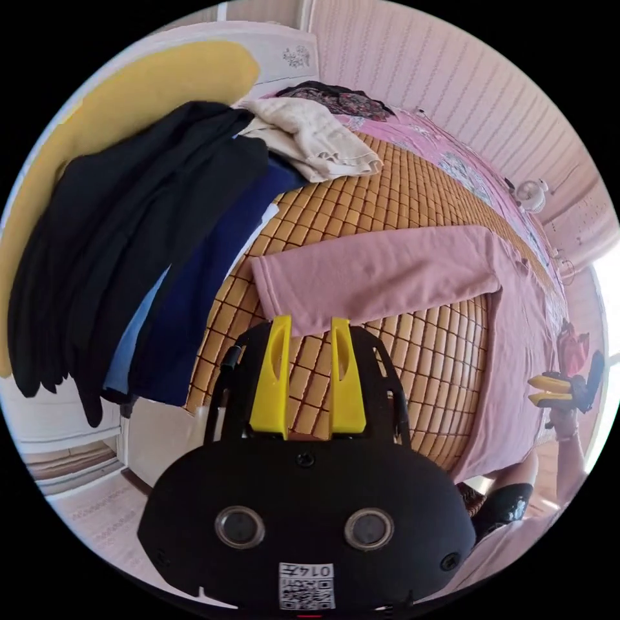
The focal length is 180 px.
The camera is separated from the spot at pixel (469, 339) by 11 in.
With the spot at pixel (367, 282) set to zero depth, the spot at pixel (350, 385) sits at -8 in.
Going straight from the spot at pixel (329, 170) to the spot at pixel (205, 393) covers 16 in.
